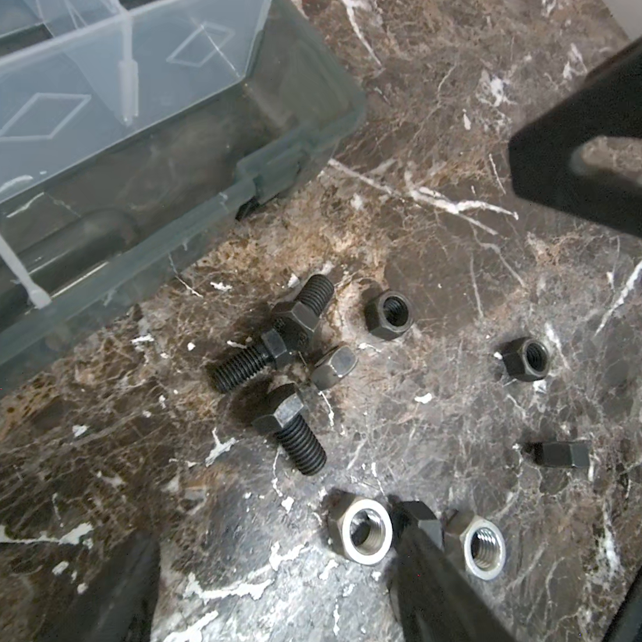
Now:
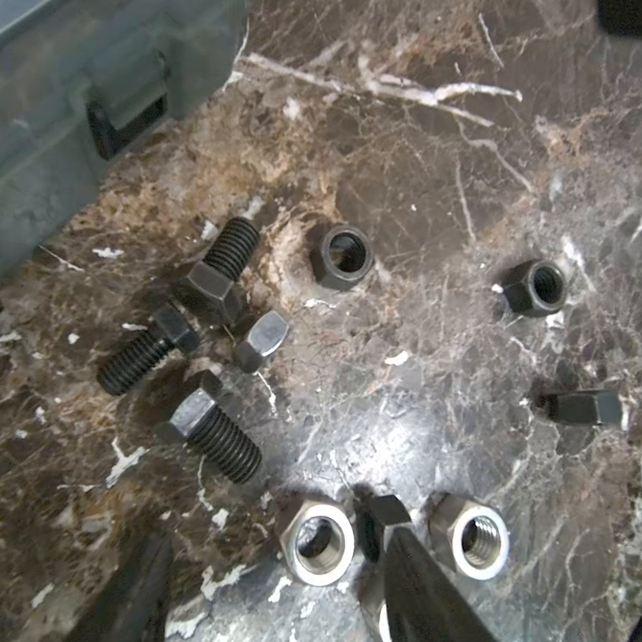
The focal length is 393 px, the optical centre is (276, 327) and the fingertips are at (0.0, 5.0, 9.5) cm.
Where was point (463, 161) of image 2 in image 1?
[475, 257]
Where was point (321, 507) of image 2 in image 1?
[369, 502]
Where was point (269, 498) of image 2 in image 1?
[325, 493]
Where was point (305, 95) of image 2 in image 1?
[366, 193]
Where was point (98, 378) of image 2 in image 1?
[210, 378]
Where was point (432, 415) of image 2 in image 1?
[448, 446]
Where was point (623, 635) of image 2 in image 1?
out of view
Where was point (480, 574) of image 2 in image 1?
[485, 575]
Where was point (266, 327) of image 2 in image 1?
[342, 356]
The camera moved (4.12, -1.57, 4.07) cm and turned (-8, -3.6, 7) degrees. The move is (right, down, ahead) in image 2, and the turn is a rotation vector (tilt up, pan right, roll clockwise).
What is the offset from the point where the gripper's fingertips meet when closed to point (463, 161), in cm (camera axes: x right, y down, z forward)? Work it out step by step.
Match in image 1: (475, 257)
Lens distortion: small
Corrected for the turn = (475, 257) rotated by (8, 3.6, -7) degrees = (502, 167)
Disparity in x = 502 − 463 = 39 px
Pixels from centre = 502 − 276 = 226 px
Depth = (focal length × move right − pixels from centre × move ahead) ÷ disparity = (393 × 4.12 − 226 × 4.07) ÷ 39 = (1619.16 − 919.82) ÷ 39 = 699.34 ÷ 39 = 17.9 cm
Right of the camera ≈ 8.5 cm
Down from the camera ≈ -7.1 cm
From the fingertips = (right, down, depth) − fingertips = (8.5, -7.1, 17.9) − (0.0, 5.0, 9.5) = (8.5, -12.1, 8.4) cm
Between the fingers? no
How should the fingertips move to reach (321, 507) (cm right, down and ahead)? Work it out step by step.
Match in image 1: (369, 502)
Lens distortion: small
Corrected for the turn = (369, 502) rotated by (8, 3.6, -7) degrees = (407, 429)
Disparity in x = 407 − 321 = 86 px
Pixels from centre = 407 − 276 = 131 px
Depth = (focal length × move right − pixels from centre × move ahead) ÷ disparity = (393 × 4.12 − 131 × 4.07) ÷ 86 = (1619.16 − 533.17) ÷ 86 = 1085.99 ÷ 86 = 12.6 cm
Right of the camera ≈ 1.4 cm
Down from the camera ≈ 5.5 cm
From the fingertips = (right, down, depth) − fingertips = (1.4, 5.5, 12.6) − (0.0, 5.0, 9.5) = (1.4, 0.5, 3.1) cm
Between the fingers? no
